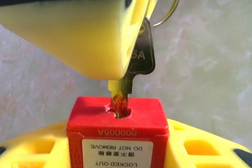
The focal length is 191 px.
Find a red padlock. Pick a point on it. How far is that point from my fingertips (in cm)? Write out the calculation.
Where the fingertips would meet: pixel (117, 116), depth ≈ 9.5 cm
Red padlock: pixel (118, 127), depth ≈ 6.9 cm
Ahead = object depth - fingertip depth = 6.9 - 9.5 = -2.6 cm
Right of the fingertips ≈ 0.0 cm
Down from the fingertips ≈ -0.4 cm
Straight-line distance = sqrt(ahead^2 + right^2 + down^2) = sqrt((-2.6)^2 + 0.0^2 + (-0.4)^2) = 2.6 cm
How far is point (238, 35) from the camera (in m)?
0.20
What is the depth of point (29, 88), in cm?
36.6
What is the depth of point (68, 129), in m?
0.07
